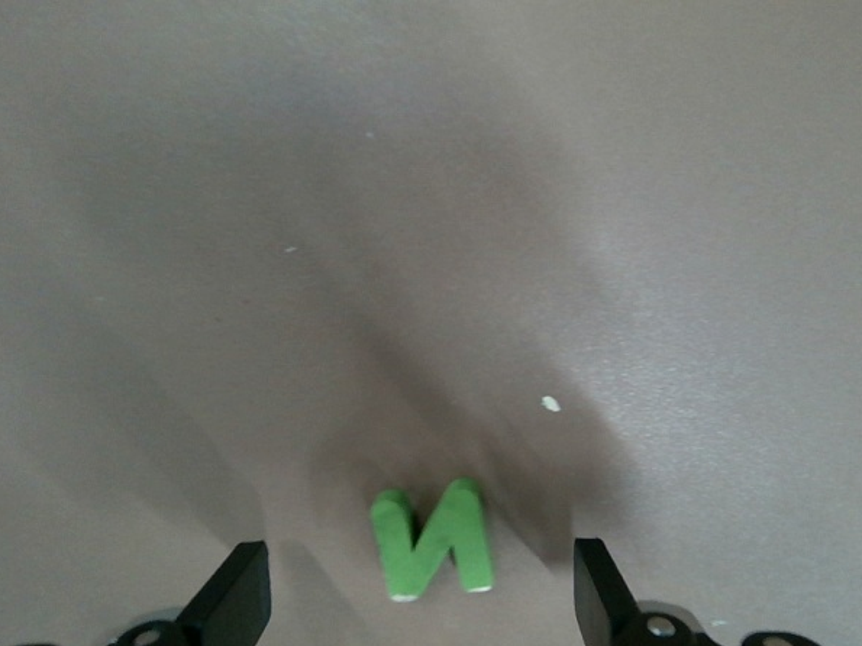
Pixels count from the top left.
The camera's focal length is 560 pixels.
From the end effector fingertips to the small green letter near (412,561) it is 13 millimetres.
